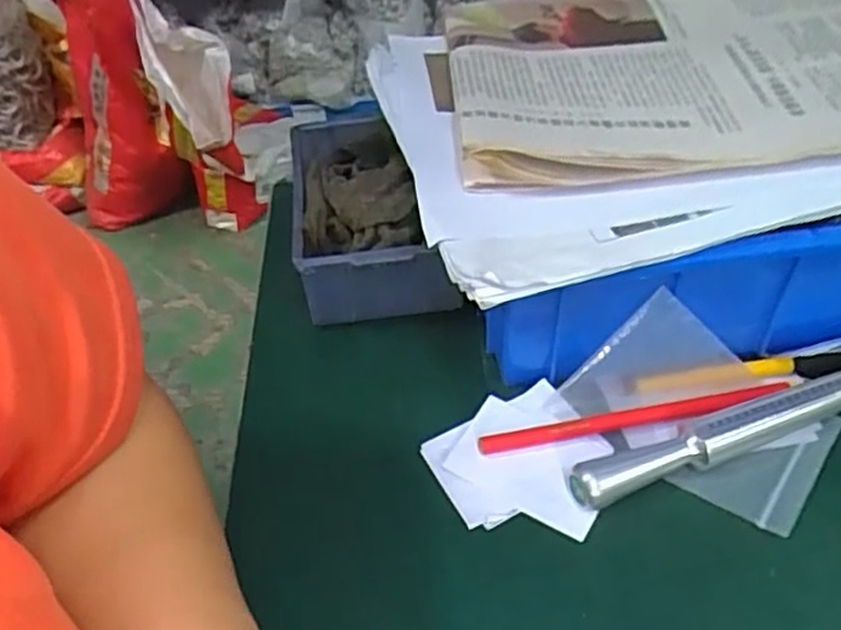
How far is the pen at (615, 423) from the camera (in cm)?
36.3
